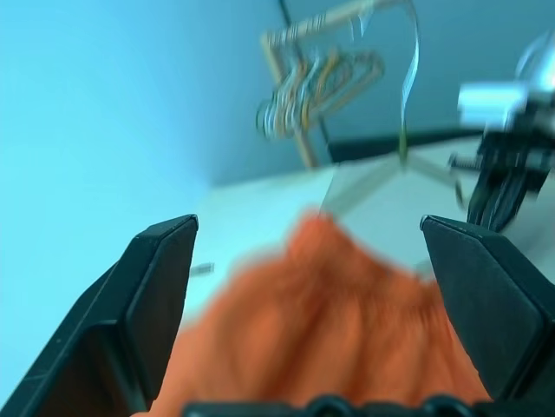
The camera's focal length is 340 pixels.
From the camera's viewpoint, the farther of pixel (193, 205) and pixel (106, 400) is pixel (193, 205).
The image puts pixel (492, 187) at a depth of 12.5 inches.
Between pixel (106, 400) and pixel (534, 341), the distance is 3.1 inches.
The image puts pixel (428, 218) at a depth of 4.1 inches.
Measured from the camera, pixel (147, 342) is 2.7 inches away.
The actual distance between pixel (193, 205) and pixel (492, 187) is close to 27.4 inches.
